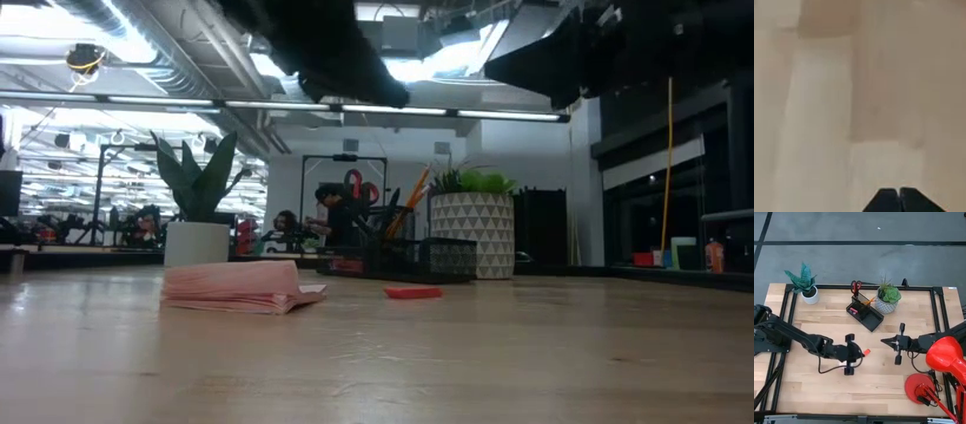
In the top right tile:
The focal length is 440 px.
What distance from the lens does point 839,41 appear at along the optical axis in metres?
0.350

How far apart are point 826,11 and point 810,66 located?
6.3 cm

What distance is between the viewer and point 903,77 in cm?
32.1

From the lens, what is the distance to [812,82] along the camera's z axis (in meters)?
0.325

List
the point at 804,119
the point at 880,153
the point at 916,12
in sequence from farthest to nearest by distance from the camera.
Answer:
the point at 916,12, the point at 804,119, the point at 880,153

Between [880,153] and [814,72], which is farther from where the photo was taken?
[814,72]

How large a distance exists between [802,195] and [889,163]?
58mm

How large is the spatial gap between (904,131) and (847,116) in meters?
0.041

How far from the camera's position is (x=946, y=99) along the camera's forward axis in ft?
1.001

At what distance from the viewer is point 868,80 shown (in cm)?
32.2

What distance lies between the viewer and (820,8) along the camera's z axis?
0.376m

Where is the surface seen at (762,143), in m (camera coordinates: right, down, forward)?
(-0.066, 0.026, 0.295)

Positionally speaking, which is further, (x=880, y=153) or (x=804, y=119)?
(x=804, y=119)

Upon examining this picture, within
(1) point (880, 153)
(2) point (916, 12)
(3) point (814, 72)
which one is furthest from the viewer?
(2) point (916, 12)

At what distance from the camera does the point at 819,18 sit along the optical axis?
0.369 meters

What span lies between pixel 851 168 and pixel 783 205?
4.9 cm

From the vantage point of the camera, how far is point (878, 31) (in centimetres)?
35.2

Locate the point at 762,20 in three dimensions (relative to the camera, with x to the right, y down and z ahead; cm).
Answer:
(-8.3, -7.2, 37.3)

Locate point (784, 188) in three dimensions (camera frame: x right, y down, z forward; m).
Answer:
(-0.048, 0.052, 0.272)

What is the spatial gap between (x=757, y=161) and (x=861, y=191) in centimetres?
7.3

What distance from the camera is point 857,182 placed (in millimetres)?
270

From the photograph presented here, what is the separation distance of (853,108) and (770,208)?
0.294 ft
